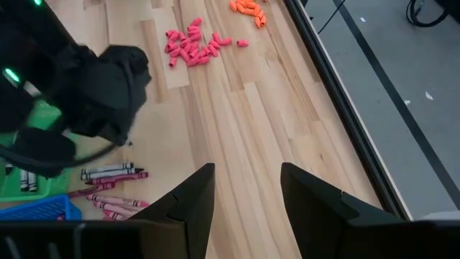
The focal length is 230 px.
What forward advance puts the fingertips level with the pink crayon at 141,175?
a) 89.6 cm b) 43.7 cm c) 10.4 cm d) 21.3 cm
d
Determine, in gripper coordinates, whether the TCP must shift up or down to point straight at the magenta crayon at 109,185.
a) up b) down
b
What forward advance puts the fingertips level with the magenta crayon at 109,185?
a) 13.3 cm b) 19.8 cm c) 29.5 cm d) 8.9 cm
b
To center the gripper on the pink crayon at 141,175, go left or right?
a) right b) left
b
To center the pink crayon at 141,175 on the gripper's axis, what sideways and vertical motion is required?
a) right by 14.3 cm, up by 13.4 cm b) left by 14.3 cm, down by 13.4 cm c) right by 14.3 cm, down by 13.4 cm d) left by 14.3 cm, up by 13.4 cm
b
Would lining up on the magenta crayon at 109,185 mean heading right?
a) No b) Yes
a
